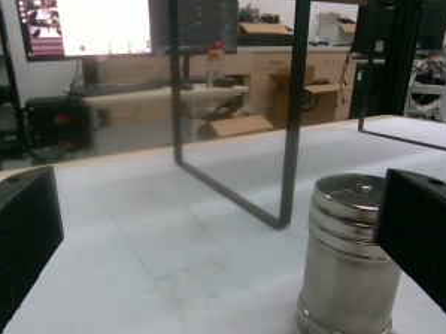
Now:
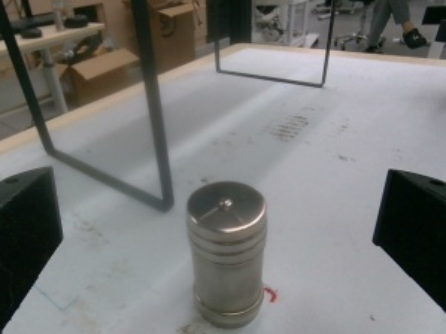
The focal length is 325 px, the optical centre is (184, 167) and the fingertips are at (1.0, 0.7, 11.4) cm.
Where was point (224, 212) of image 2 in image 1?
[361, 194]
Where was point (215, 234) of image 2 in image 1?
[347, 209]
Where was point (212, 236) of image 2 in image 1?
[343, 211]
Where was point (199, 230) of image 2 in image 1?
[328, 204]
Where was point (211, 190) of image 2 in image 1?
[347, 176]
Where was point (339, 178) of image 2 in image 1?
out of view
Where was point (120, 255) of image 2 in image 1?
[222, 252]
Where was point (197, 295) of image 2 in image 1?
[302, 307]
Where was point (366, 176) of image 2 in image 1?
out of view
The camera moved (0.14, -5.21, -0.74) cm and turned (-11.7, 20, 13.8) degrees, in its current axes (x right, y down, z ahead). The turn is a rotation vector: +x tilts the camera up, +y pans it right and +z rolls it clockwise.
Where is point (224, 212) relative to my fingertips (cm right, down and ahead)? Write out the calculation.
In image 1: (361, 194)
Lens distortion: small
With the camera's turn undone = (361, 194) rotated by (11.7, -20, -13.8) degrees = (229, 102)
Parallax in y = 102 - 212 = -110 px
Pixels from centre = 102 - 167 = -65 px
Depth = (focal length × move down - pixels from centre × move ahead) / parallax = (325 × (-5.21) - (-65) × (-0.74)) / (-110) = (-1693.25 - 48.1) / (-110) = -1741.35 / (-110) = 15.8 cm
Right of the camera = (x - centre x) × depth / focal length = (224 - 184) × 15.8 / 325 = 1.9 cm
Down from the camera = (y - centre y) × depth / focal length = (212 - 167) × 15.8 / 325 = 2.2 cm
Offset = (right, down, depth) - fingertips = (1.9, 2.2, 15.8) - (1.0, 0.7, 11.4) = (0.9, 1.5, 4.4) cm
Would the fingertips close on that exact spot? no
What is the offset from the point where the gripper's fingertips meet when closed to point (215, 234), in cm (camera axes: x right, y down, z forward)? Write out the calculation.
In image 1: (347, 209)
Lens distortion: small
With the camera's turn undone = (347, 209) rotated by (11.7, -20, -13.8) degrees = (220, 118)
Parallax in y = 118 - 234 = -116 px
Pixels from centre = 118 - 167 = -49 px
Depth = (focal length × move down - pixels from centre × move ahead) / parallax = (325 × (-5.21) - (-49) × (-0.74)) / (-116) = (-1693.25 - 36.26) / (-116) = -1729.51 / (-116) = 14.9 cm
Right of the camera = (x - centre x) × depth / focal length = (215 - 184) × 14.9 / 325 = 1.4 cm
Down from the camera = (y - centre y) × depth / focal length = (234 - 167) × 14.9 / 325 = 3.1 cm
Offset = (right, down, depth) - fingertips = (1.4, 3.1, 14.9) - (1.0, 0.7, 11.4) = (0.4, 2.4, 3.5) cm
Would the fingertips close on that exact spot? no
